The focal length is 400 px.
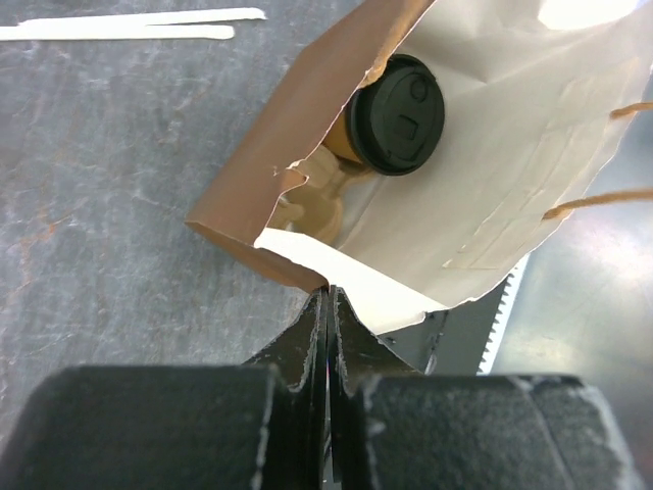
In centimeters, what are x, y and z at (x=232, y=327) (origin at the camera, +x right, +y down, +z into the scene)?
(-9.5, 7.7, 38.0)

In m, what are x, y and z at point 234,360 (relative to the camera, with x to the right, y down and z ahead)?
(-0.092, 0.107, 0.375)

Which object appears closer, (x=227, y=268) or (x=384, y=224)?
(x=384, y=224)

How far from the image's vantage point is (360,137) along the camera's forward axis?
29.7 cm

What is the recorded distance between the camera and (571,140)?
22.9cm

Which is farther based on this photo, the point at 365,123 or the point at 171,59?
the point at 171,59

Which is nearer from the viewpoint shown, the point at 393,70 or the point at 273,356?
the point at 273,356

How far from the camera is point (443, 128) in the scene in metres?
0.311

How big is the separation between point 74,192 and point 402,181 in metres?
0.304

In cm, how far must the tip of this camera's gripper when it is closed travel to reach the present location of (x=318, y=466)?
7.8

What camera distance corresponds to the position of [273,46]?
434 mm

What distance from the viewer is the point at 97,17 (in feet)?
1.311

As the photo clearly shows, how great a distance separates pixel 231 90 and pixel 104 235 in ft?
0.631

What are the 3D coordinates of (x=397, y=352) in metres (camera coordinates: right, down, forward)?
(0.066, 0.107, 0.404)

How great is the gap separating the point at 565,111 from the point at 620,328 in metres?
0.341

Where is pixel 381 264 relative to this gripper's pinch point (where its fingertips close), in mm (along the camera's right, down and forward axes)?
(38, -5, 151)

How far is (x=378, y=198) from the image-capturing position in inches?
14.51

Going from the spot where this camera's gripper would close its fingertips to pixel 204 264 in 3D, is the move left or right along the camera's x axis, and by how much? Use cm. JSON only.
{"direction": "left", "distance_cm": 12.1}

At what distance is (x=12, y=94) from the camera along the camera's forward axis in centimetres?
37.6

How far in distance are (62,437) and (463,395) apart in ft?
0.106

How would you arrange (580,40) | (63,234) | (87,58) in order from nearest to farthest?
(580,40)
(63,234)
(87,58)

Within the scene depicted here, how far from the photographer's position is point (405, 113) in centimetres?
29.3

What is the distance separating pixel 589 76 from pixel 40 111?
455 millimetres

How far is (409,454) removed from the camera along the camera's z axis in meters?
0.030

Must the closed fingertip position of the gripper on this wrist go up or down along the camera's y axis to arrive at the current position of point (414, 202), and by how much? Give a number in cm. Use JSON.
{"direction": "up", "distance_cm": 5.4}

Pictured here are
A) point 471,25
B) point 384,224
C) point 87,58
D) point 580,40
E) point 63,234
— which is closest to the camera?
point 580,40

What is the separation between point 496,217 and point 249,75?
0.308m
